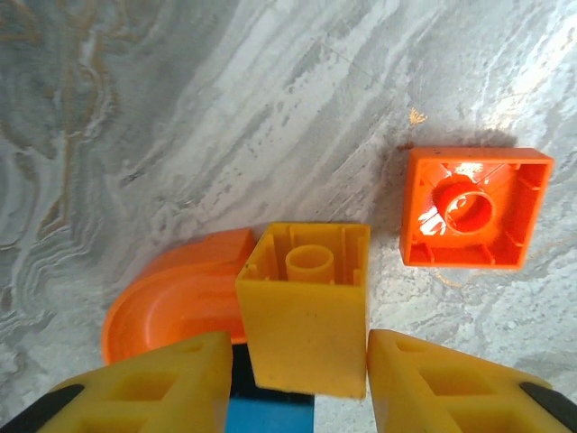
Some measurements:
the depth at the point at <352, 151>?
100 mm

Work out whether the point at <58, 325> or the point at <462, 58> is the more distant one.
The point at <58, 325>

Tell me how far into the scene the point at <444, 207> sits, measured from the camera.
92 mm

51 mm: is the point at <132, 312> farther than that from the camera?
Yes

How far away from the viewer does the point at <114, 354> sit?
121 mm

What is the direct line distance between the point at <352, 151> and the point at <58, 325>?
139 mm

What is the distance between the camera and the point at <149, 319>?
119 mm

